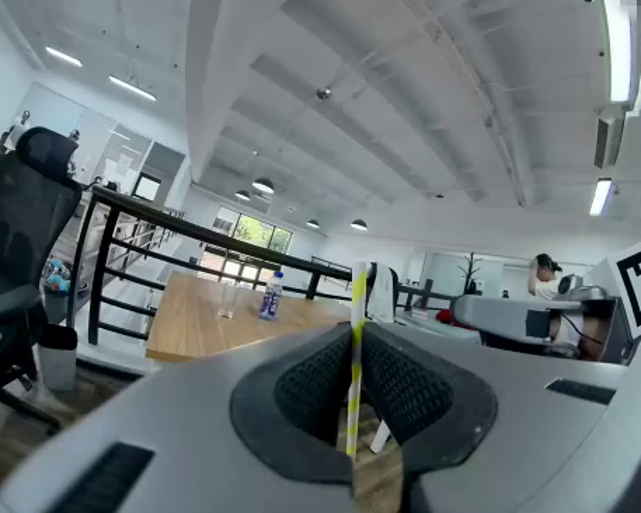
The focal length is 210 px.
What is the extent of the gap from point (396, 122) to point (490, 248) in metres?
4.12

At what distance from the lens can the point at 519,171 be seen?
2.69m

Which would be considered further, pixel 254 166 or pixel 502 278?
pixel 254 166

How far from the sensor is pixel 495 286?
4.67 meters

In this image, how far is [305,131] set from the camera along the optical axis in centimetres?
472.2

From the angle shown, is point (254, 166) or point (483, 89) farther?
point (254, 166)

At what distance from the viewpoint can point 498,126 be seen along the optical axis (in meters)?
2.00

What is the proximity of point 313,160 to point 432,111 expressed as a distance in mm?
3850

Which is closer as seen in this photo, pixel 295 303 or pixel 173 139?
pixel 295 303

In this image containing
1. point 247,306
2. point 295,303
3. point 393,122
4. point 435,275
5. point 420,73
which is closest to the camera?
point 247,306

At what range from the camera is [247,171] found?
24.795 ft

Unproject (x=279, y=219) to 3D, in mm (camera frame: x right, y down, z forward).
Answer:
(-1527, -1357, 7806)

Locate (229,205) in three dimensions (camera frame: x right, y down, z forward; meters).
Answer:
(-3.424, -1.820, 7.570)

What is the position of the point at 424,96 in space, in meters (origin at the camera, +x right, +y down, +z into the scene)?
(1.556, -2.477, 2.445)

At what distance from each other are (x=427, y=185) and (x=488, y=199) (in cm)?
181.7

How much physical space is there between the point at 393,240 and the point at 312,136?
4.28m

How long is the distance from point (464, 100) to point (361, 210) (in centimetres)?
584.0

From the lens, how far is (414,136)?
357.3 centimetres

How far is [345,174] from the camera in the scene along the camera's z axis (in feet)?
19.52

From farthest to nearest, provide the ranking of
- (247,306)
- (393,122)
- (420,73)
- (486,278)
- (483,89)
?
(486,278)
(393,122)
(420,73)
(483,89)
(247,306)

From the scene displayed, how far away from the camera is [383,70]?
2274 millimetres

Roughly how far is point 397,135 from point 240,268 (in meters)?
7.58

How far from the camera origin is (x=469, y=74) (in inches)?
58.80
